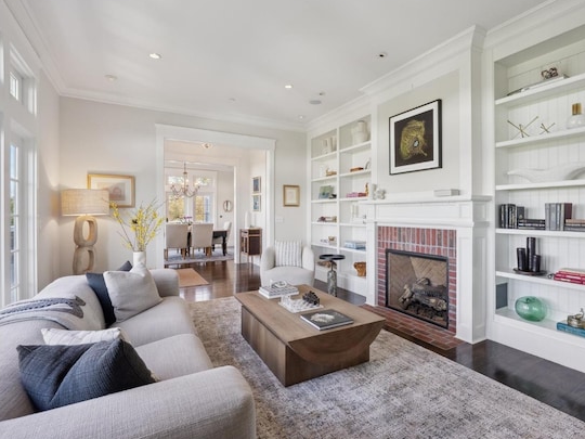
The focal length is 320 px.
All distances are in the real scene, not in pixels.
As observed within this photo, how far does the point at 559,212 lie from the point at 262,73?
134 inches

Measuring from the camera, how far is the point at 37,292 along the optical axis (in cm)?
359

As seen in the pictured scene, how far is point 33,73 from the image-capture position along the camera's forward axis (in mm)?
3326

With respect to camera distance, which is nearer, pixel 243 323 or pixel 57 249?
pixel 243 323

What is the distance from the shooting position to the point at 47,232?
3.96 meters

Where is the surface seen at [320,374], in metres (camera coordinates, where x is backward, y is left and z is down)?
(-2.38, -0.21, 1.16)

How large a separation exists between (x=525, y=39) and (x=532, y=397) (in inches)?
114

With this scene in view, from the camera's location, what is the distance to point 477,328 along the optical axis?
9.74ft

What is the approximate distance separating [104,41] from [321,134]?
11.8ft

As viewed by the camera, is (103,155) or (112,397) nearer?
(112,397)

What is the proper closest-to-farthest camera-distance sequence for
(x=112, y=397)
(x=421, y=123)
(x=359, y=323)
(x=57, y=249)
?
(x=112, y=397), (x=359, y=323), (x=421, y=123), (x=57, y=249)

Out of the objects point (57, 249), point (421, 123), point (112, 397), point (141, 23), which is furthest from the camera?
point (57, 249)

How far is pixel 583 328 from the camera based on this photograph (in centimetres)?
240

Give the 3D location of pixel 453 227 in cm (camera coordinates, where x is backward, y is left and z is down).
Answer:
(-313, -164, 8)

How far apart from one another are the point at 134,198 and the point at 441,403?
15.5ft

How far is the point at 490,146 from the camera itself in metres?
2.97

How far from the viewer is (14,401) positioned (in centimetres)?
107

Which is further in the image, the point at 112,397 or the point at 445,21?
the point at 445,21

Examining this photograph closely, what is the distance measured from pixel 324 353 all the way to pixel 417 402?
0.67 m

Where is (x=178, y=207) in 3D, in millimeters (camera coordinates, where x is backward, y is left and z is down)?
(-11861, 4148, -443)

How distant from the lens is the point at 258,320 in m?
2.51

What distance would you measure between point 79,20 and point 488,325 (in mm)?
4714

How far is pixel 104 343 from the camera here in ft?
3.98
